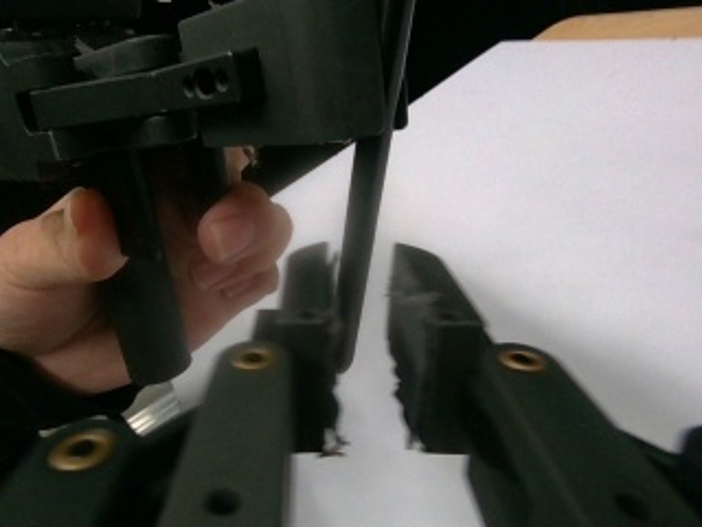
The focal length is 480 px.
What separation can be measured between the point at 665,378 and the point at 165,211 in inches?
8.54

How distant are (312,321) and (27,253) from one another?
106 millimetres

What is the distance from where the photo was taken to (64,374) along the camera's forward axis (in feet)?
0.582

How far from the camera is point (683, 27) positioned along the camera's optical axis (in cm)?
46.3

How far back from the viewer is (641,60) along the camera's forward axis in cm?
41.7

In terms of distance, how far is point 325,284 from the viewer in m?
0.094

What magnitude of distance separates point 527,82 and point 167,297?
431 millimetres

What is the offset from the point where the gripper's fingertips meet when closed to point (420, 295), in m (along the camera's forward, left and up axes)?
(-0.028, -0.012, 0.003)

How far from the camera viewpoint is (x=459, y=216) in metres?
0.360

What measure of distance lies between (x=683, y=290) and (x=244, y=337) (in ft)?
0.887

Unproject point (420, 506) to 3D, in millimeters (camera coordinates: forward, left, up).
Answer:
(214, -30, -108)

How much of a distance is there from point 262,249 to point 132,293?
0.047 metres

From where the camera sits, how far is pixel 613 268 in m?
0.269

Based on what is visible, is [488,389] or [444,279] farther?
[444,279]

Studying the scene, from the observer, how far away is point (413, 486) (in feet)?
0.729

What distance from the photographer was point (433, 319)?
0.077 m

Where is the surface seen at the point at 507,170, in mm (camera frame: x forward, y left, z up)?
(379, -120, 72)

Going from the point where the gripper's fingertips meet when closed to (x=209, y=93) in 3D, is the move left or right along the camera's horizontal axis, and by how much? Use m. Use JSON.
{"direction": "left", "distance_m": 0.024}

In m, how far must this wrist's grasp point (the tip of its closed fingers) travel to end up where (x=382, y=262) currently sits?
0.245

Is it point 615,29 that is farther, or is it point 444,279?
point 615,29

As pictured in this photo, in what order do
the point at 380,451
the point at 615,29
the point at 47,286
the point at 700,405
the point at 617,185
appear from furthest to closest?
the point at 615,29 → the point at 617,185 → the point at 380,451 → the point at 700,405 → the point at 47,286

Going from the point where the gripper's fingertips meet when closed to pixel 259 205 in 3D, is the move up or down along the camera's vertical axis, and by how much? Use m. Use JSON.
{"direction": "up", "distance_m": 0.026}

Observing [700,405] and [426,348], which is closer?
[426,348]

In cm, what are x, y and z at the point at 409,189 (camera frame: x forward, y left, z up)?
(41.7, -4.9, 6.3)

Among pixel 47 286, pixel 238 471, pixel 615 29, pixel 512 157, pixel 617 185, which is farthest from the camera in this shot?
pixel 615 29

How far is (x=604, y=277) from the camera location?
26.8cm

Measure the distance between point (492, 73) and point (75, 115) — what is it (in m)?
0.505
